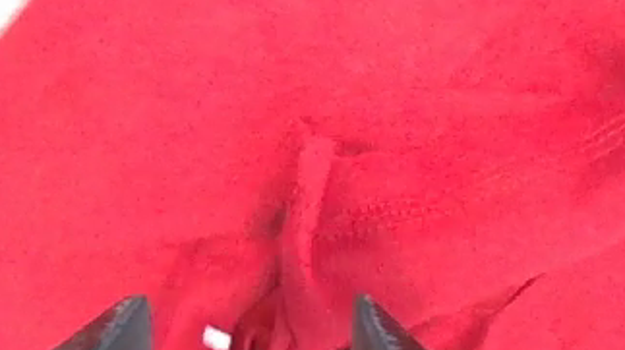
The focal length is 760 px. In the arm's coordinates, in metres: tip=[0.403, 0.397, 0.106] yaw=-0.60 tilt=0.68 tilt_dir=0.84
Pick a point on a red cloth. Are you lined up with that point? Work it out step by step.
Red cloth: pixel (498, 49)
Spot straight below the gripper: (232, 233)
Error right in the image ≈ 0.076 m
Error up in the image ≈ 0.053 m
Image right, in the arm's axes = (cos(yaw), sin(yaw)) = (cos(-0.60), sin(-0.60)) = (0.825, -0.565)
Image up, in the arm's axes = (-sin(yaw), cos(yaw)) = (0.565, 0.825)
Move = error right × image right + error up × image up = 0.076 × (0.825, -0.565) + 0.053 × (0.565, 0.825) = (0.093, 0.001) m
Goal = tip + move = (0.403, 0.397) + (0.093, 0.001) = (0.496, 0.398) m
Distance to move = √(0.093² + 0.001²) = 0.093 m
Lined up (within 0.02 m)? 0.093 ≥ 0.02, so no
